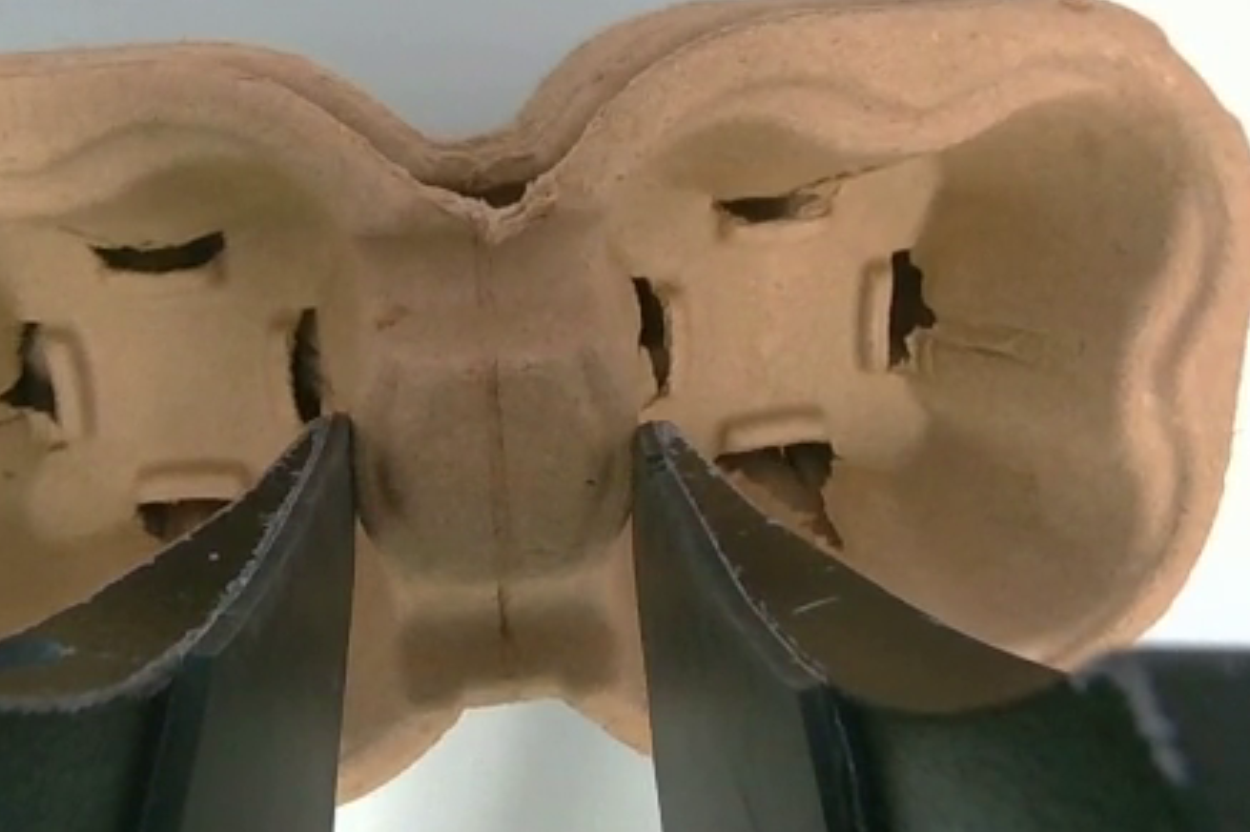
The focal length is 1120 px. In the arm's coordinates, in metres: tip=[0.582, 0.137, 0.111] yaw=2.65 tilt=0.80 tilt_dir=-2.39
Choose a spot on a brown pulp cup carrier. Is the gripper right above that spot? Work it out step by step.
Brown pulp cup carrier: at (493, 264)
Spot straight below the gripper: (496, 440)
Offset right in the picture ≈ -0.003 m
Offset up in the picture ≈ 0.025 m
Picture right, in the arm's axes = (cos(yaw), sin(yaw)) = (cos(2.65), sin(2.65)) = (-0.882, 0.472)
Picture up, in the arm's axes = (-sin(yaw), cos(yaw)) = (-0.472, -0.882)
Move = offset right × picture right + offset up × picture up = -0.003 × (-0.882, 0.472) + 0.025 × (-0.472, -0.882) = (-0.009, -0.023) m
New position = tip + move = (0.582, 0.137) + (-0.009, -0.023) = (0.573, 0.114) m
Distance to move = √((-0.009)² + (-0.023)²) = 0.025 m
Lined up (within 0.02 m)? 0.025 ≥ 0.02, so no
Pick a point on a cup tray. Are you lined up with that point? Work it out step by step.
Cup tray: at (951, 278)
Spot straight below the gripper: (496, 440)
Offset right in the picture ≈ 0.084 m
Offset up in the picture ≈ 0.018 m
Picture right, in the arm's axes = (cos(yaw), sin(yaw)) = (cos(2.65), sin(2.65)) = (-0.882, 0.472)
Picture up, in the arm's axes = (-sin(yaw), cos(yaw)) = (-0.472, -0.882)
Move = offset right × picture right + offset up × picture up = 0.084 × (-0.882, 0.472) + 0.018 × (-0.472, -0.882) = (-0.083, 0.024) m
New position = tip + move = (0.582, 0.137) + (-0.083, 0.024) = (0.499, 0.161) m
Distance to move = √((-0.083)² + 0.024²) = 0.086 m
Lined up (within 0.02 m)? 0.086 ≥ 0.02, so no
